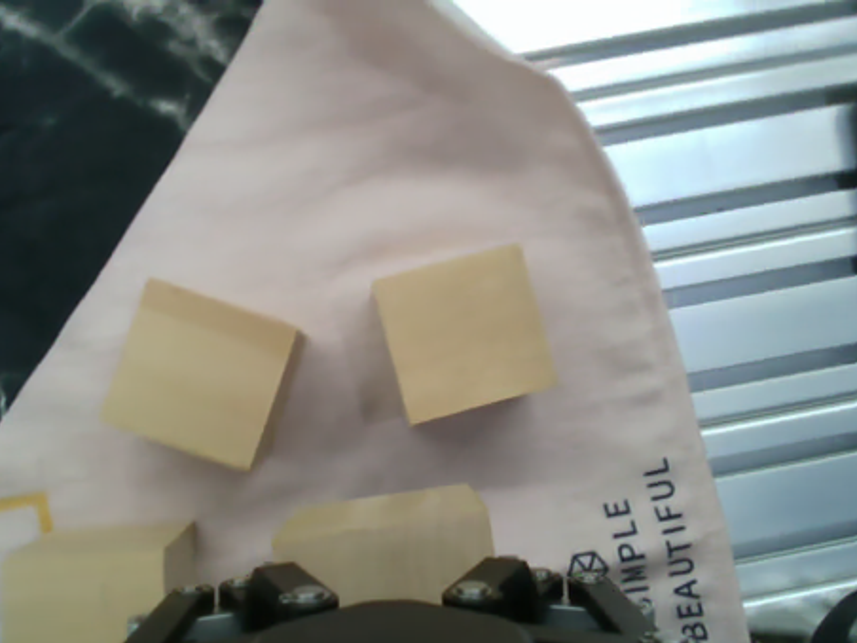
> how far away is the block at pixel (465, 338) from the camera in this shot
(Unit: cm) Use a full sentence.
Relative to the camera, the block at pixel (465, 338) sits at a depth of 33.0 cm.
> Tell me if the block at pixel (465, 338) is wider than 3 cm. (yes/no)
Yes
